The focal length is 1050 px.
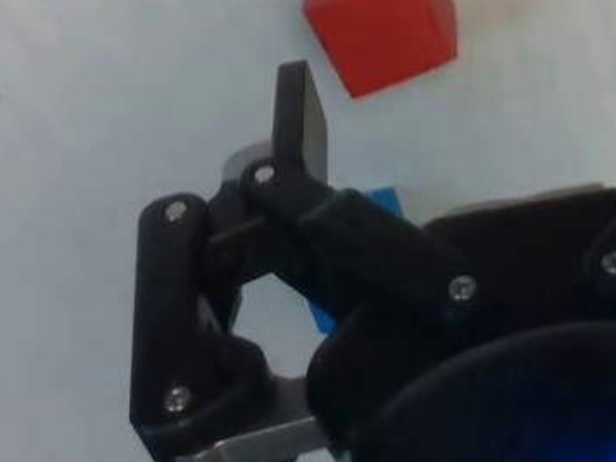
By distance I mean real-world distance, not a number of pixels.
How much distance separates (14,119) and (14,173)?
3.4 cm

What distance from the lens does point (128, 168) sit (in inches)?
21.32

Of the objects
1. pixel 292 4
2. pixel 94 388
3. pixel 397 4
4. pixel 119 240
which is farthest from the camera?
pixel 94 388

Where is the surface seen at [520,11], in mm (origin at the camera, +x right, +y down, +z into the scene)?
(96, -99, 465)

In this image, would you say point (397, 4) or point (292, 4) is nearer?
point (397, 4)

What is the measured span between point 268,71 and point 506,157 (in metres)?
0.125

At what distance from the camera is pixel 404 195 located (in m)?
0.536

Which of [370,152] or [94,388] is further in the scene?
[94,388]

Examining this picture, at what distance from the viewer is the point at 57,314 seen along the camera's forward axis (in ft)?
2.007

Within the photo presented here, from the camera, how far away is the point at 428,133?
20.10 inches

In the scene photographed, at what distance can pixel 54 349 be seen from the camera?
63.0 centimetres

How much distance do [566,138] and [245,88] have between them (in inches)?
6.22

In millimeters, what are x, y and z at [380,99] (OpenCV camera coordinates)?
(35, -64, 501)

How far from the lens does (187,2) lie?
0.479 m

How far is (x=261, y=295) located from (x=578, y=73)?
8.53 inches

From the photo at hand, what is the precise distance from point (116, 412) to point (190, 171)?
196mm

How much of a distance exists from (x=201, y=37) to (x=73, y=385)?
25.9cm

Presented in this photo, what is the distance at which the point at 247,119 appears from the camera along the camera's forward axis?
51.6cm

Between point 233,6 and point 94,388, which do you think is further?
point 94,388

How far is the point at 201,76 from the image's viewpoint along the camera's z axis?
0.503 metres

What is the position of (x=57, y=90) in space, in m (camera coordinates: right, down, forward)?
(-0.121, -0.068, 0.516)

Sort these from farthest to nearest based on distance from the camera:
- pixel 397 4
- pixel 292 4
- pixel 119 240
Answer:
pixel 119 240, pixel 292 4, pixel 397 4

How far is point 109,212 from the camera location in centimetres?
56.1
